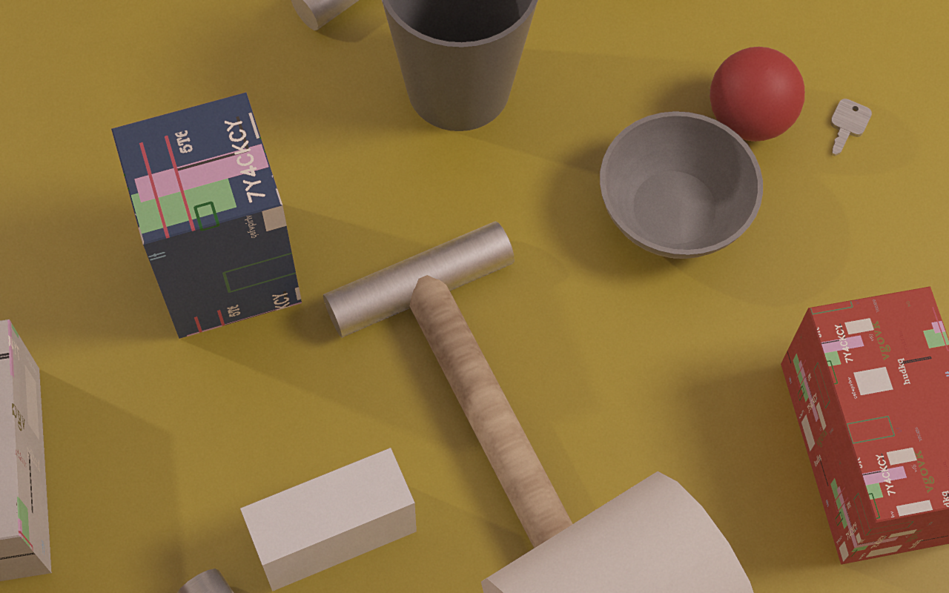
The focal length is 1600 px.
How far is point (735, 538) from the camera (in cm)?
87.7
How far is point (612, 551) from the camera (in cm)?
43.9
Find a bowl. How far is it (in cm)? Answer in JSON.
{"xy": [680, 184], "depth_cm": 96.6}
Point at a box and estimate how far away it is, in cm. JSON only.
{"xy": [875, 419], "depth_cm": 82.3}
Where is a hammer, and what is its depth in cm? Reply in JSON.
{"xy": [460, 358], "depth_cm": 89.3}
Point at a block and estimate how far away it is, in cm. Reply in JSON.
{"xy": [331, 519], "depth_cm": 82.5}
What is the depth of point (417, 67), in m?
0.919
